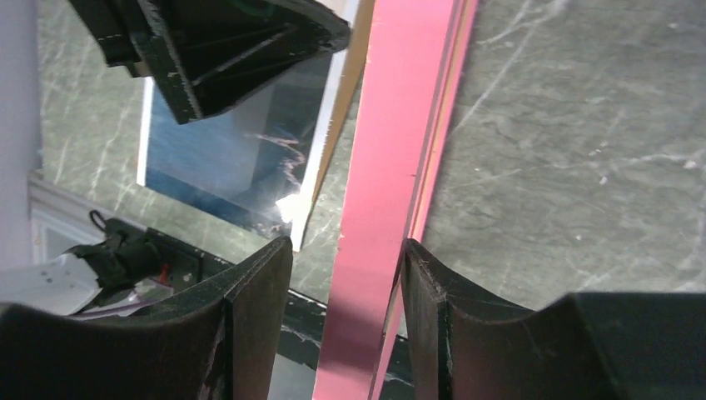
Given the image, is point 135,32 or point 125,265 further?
point 125,265

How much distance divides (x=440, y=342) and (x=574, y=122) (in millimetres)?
386

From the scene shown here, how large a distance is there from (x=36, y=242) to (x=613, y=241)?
3.156 feet

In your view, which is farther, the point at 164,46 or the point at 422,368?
the point at 164,46

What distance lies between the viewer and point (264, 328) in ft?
0.34

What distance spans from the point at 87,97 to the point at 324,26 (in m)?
0.60

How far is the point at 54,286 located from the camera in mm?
414

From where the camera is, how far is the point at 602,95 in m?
0.36

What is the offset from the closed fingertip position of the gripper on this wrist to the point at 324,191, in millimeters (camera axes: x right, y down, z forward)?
(-42, -28, 338)

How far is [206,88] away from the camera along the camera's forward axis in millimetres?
145

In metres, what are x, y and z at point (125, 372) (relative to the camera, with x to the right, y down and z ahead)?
(-0.032, 0.023, 0.048)

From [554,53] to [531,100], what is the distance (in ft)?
0.16

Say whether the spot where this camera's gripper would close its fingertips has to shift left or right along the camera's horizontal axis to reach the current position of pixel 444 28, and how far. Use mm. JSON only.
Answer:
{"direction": "right", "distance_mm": 30}

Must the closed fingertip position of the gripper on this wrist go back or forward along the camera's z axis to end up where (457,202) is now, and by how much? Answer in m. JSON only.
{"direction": "forward", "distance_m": 0.286}

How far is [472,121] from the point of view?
40.8 centimetres

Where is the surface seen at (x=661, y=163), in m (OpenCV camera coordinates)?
(0.306, -0.035, 0.362)

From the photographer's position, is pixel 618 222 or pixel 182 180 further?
pixel 182 180

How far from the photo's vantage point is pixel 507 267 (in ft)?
1.43

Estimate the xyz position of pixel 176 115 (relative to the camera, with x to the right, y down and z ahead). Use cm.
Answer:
(-7.5, -3.4, 14.7)

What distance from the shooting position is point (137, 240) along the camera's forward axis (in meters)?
0.59

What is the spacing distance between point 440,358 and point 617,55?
40.7 centimetres

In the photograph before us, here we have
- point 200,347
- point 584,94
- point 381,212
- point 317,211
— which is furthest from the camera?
point 317,211

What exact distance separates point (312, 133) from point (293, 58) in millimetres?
307

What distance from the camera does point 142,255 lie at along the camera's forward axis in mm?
568

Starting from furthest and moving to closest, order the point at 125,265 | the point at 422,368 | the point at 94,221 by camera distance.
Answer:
1. the point at 94,221
2. the point at 125,265
3. the point at 422,368

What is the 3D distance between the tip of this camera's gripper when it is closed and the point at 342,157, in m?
0.33

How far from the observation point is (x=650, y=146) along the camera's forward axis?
1.186ft
